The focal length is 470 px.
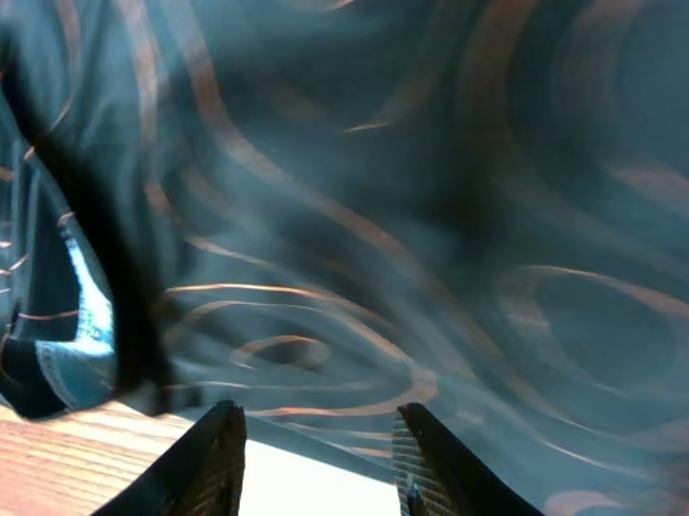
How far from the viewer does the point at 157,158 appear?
11.6 cm

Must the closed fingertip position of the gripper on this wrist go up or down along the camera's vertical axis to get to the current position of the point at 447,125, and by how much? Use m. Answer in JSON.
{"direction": "up", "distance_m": 0.064}

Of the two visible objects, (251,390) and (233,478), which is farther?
(251,390)

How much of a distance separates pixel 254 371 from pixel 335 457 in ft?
0.169

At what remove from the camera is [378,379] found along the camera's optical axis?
0.471 ft

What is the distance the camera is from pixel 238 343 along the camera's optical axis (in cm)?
13.8

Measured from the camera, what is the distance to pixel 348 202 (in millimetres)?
116

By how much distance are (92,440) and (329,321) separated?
14.1cm

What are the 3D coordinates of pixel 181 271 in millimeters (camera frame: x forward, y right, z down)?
(128, -46, 4)

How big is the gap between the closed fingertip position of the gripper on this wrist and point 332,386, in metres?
0.055

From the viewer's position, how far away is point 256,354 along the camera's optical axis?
0.463ft

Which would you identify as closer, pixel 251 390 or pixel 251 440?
pixel 251 390

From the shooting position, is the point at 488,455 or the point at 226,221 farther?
the point at 488,455

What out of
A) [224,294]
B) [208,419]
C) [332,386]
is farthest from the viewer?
[332,386]

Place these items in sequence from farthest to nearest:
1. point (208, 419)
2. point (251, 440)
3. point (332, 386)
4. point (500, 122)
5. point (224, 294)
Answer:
1. point (251, 440)
2. point (332, 386)
3. point (224, 294)
4. point (500, 122)
5. point (208, 419)

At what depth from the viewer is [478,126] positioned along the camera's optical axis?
10.3 cm

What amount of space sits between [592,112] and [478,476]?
2.96 inches

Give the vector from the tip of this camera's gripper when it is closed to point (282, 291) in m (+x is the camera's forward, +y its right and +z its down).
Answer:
(0.032, -0.011, -0.025)

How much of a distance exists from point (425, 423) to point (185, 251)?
0.257ft

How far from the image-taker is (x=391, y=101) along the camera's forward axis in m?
0.104

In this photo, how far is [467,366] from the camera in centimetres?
13.2

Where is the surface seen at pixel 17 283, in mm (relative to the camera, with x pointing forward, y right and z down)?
(115, -84, 6)

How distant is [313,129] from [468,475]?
0.258 ft

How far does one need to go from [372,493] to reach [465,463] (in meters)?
0.125

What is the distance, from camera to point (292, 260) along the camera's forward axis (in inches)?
4.83

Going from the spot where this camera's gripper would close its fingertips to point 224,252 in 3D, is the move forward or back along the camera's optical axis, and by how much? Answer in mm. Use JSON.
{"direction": "forward", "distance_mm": 29}

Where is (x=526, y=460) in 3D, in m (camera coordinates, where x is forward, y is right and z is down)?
(0.146, 0.056, 0.062)
